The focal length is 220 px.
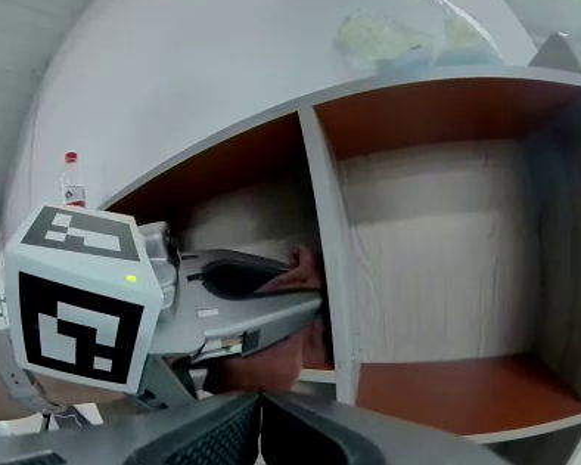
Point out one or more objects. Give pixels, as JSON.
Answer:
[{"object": "divider", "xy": [320, 253]}]

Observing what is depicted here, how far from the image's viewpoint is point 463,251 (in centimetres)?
23.6

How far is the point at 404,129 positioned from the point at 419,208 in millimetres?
93

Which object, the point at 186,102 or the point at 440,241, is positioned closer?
the point at 440,241

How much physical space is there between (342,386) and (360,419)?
103 mm

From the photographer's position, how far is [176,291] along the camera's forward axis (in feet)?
0.380

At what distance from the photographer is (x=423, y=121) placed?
20.0cm

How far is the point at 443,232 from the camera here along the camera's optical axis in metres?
0.246

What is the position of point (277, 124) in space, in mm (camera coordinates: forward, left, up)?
(186, 9, 91)

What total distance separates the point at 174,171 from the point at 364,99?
19.4 cm

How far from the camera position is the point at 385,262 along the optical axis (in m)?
0.267

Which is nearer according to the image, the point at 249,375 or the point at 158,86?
the point at 249,375

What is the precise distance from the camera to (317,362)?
0.545 feet

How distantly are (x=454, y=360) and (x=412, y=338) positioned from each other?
0.066m

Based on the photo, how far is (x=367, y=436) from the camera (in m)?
0.053

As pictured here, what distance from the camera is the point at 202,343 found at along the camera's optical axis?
9.8cm

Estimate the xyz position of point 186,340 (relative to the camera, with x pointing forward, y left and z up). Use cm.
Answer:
(9.5, 5.2, -5.3)

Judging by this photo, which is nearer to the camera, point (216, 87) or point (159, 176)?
point (159, 176)
